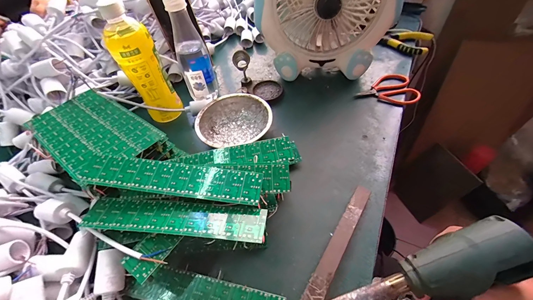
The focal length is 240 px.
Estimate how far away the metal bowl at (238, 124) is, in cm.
41.9
